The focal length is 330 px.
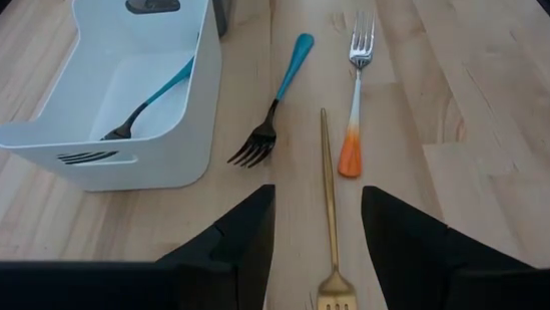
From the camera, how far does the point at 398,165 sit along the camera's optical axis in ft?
0.912

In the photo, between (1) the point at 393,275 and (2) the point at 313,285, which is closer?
(1) the point at 393,275

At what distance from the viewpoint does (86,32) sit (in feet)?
1.107

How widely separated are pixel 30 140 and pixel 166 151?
116 mm

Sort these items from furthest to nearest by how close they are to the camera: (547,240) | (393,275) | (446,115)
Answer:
(446,115) > (547,240) > (393,275)

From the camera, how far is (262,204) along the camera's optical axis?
0.089 m

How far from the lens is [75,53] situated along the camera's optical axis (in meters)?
0.320

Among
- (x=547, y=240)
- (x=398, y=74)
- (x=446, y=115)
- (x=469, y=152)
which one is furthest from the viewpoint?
(x=398, y=74)

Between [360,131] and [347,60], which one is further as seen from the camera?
[347,60]

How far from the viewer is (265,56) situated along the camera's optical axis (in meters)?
0.371

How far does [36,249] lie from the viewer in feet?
0.901

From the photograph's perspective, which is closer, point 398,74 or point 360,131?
point 360,131

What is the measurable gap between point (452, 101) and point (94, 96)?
0.362 meters

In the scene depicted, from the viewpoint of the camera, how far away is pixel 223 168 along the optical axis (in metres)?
0.296

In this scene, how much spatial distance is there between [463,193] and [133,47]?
1.233 feet

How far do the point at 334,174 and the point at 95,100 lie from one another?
0.255 metres

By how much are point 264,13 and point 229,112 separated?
16.7 centimetres

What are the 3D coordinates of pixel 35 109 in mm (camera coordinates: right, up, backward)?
(-259, 49, -363)

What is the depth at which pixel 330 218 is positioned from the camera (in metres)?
0.258

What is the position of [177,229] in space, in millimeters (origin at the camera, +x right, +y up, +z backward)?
(-78, -60, -270)

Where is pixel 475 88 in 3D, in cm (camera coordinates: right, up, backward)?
(20.4, 6.7, -31.4)

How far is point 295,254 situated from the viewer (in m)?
0.247

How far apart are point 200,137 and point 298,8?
245mm
